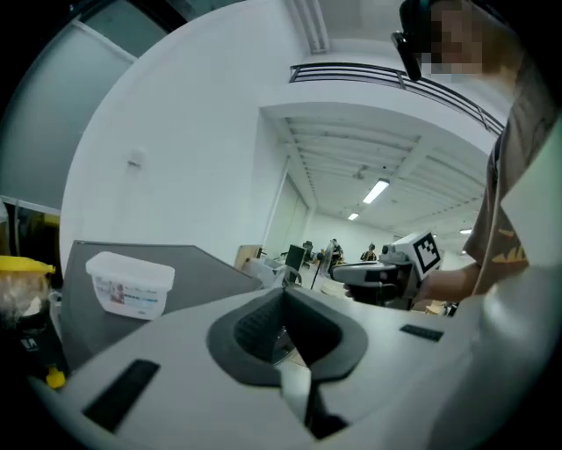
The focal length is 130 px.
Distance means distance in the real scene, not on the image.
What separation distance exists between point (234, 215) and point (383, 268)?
148.6 centimetres

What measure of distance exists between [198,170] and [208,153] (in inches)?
6.71

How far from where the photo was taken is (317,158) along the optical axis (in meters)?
2.41

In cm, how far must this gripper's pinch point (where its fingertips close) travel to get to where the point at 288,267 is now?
243.7

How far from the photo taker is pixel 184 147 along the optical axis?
75.5 centimetres

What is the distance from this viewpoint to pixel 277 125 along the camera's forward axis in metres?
1.55

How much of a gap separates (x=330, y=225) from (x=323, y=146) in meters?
3.45

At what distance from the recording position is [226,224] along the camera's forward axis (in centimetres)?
139.5

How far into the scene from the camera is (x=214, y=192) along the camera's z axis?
3.750ft

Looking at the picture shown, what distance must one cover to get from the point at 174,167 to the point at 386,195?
3.85 metres

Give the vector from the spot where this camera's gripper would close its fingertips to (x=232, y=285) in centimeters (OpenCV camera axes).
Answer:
(-18.9, 16.9, 33.7)

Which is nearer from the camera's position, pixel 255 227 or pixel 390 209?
pixel 255 227

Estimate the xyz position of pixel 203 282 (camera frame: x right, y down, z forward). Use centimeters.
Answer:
(-26.7, 19.8, 39.4)

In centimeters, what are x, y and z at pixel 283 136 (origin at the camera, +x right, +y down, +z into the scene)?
(2.5, -133.5, 179.9)

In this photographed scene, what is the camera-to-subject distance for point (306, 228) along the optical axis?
4830 millimetres

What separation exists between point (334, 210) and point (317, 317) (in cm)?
525.7

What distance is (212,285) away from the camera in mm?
399

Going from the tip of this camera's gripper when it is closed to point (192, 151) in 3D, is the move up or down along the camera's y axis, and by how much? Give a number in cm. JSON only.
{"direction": "up", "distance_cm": 60.7}

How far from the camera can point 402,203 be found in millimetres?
2686

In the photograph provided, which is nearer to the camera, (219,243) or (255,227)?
(219,243)

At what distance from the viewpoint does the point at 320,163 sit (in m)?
2.56

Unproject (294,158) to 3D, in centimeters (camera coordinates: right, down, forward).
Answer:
(25.6, -129.9, 244.7)

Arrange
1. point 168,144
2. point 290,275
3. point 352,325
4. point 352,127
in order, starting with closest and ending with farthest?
point 352,325 → point 168,144 → point 352,127 → point 290,275

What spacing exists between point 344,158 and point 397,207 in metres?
2.44

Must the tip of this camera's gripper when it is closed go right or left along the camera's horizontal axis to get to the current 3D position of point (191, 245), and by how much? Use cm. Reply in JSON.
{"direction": "left", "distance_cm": 54.5}

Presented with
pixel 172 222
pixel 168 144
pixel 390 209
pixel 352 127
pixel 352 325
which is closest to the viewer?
pixel 352 325

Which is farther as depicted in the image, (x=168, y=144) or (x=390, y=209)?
(x=390, y=209)
